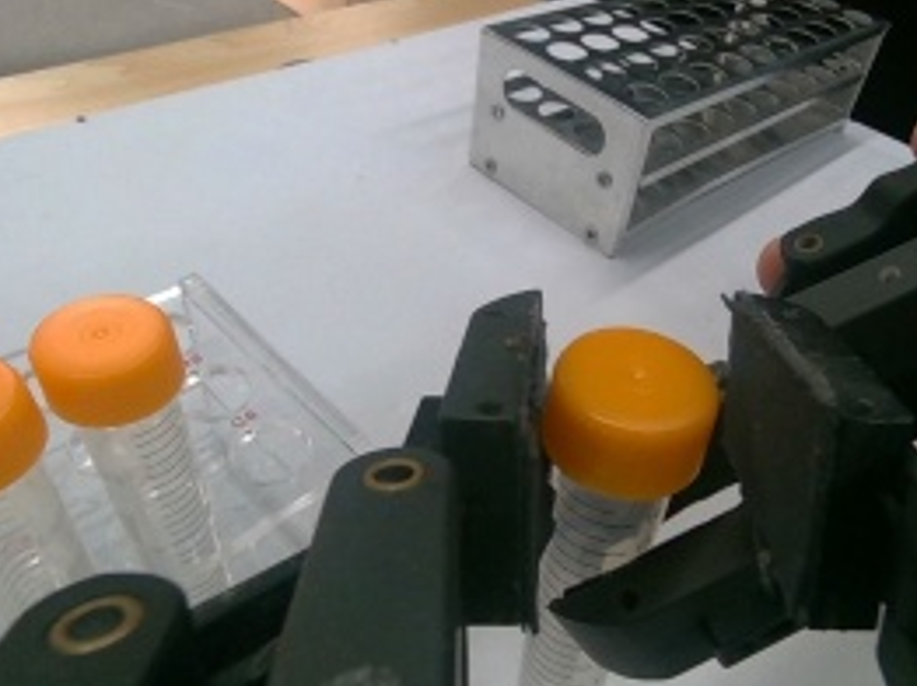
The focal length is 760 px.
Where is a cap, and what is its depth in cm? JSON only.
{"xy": [635, 393], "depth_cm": 8.9}
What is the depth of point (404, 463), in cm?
7.3
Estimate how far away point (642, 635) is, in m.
0.10
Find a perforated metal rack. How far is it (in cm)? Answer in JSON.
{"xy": [656, 89], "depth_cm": 33.4}
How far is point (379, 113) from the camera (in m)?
0.43
